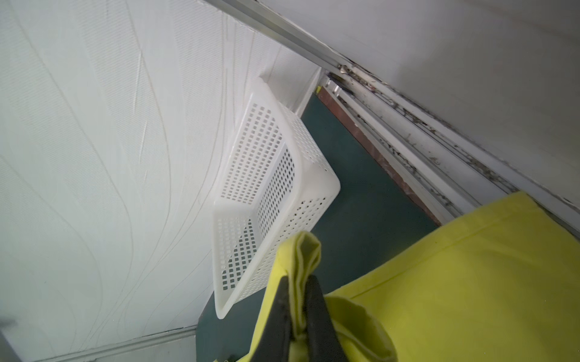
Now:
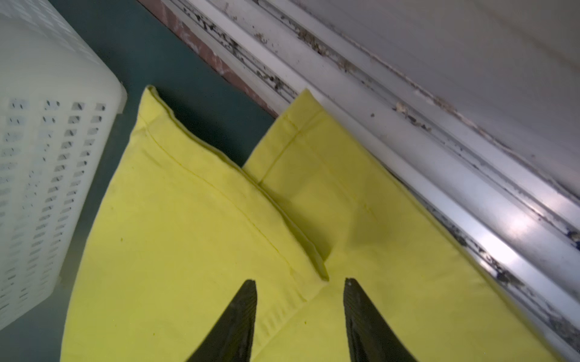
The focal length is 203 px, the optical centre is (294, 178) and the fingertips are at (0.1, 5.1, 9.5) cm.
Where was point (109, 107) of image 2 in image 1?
[327, 196]
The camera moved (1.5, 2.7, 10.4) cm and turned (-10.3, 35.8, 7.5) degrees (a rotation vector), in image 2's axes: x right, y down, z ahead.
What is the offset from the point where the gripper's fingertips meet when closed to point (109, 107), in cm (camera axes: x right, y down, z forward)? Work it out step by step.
Match in image 1: (327, 196)
Lens distortion: small
Without the rotation = (327, 196) rotated by (10.3, -35.8, -7.5) degrees = (192, 162)
Disparity in x = 192 - 109 = 83 px
Pixels from centre = 192 - 294 = -102 px
Depth = (focal length * move right - pixels from centre * move ahead) / disparity = (203 * 1.5 - (-102) * 10.4) / 83 = (304.5 - (-1060.8)) / 83 = 1365.3 / 83 = 16.4 cm
Right of the camera: about -15.0 cm
Down from the camera: about -5.4 cm
Offset = (right, down, depth) - fingertips = (-15.0, -5.4, 16.4) - (0.1, 5.1, 9.5) = (-15.1, -10.5, 6.9) cm
Between the fingers? no
